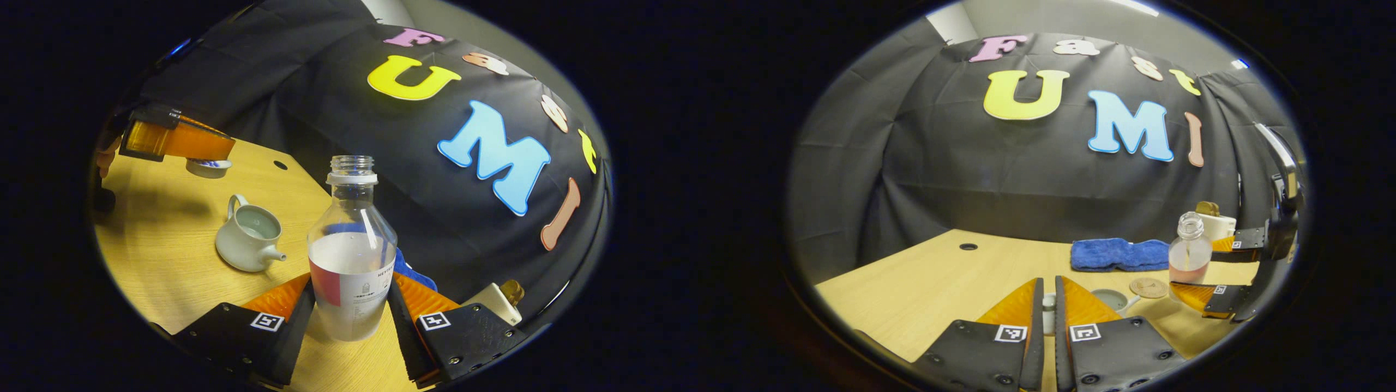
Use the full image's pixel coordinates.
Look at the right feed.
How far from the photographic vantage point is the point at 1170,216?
59.2 cm

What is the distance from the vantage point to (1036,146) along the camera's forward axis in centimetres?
58.5

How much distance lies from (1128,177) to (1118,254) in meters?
0.333

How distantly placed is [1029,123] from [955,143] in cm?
28.8

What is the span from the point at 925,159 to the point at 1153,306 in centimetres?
85.0

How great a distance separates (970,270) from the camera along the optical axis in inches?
13.51

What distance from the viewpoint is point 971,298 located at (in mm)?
241

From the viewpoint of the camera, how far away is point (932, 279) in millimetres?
265

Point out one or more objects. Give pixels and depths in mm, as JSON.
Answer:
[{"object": "blue towel", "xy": [1120, 254], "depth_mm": 430}]

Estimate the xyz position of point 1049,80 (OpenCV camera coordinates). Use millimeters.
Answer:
(14, -585, 578)

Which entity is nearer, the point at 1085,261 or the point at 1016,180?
the point at 1085,261

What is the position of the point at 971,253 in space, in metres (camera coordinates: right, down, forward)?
(-0.210, 0.173, 0.442)

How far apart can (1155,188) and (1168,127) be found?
1.089 feet

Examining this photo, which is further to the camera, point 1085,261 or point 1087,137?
point 1087,137

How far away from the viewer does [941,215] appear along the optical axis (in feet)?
1.992

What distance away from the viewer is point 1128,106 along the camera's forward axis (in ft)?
1.906

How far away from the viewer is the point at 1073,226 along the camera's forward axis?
624 millimetres

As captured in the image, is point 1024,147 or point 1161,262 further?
point 1024,147
